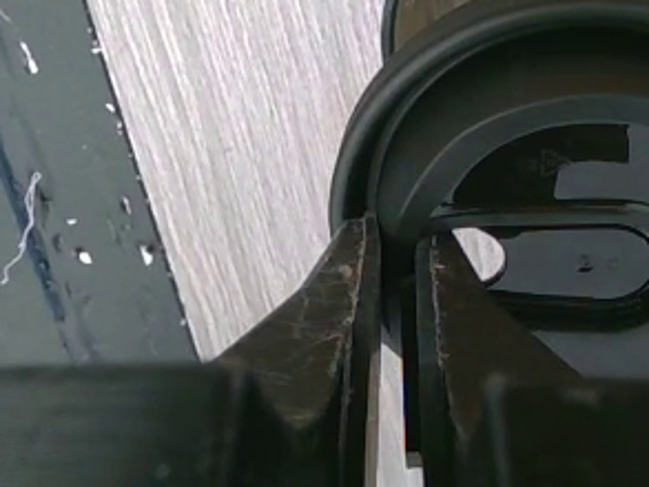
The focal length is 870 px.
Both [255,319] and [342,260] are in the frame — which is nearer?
[342,260]

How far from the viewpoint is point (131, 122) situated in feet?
1.147

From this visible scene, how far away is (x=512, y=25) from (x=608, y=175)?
2.7cm

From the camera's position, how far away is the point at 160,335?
39.6 cm

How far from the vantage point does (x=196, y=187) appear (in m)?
0.356

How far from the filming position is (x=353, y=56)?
31.2cm

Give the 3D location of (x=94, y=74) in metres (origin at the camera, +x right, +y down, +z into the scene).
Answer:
(-0.089, -0.066, 0.344)

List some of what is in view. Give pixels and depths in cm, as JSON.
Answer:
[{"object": "black round lid", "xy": [639, 189], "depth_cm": 12.7}]

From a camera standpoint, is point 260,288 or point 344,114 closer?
point 344,114

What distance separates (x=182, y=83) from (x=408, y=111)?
0.214 meters

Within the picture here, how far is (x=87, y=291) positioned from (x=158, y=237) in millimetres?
45

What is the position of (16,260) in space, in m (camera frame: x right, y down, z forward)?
(-0.132, 0.006, 0.392)

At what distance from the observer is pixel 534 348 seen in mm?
90

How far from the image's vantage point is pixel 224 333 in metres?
0.386

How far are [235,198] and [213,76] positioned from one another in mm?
51

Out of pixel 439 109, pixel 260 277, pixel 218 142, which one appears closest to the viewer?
pixel 439 109

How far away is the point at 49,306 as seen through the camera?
15.82 inches

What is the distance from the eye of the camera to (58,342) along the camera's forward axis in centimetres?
41.0
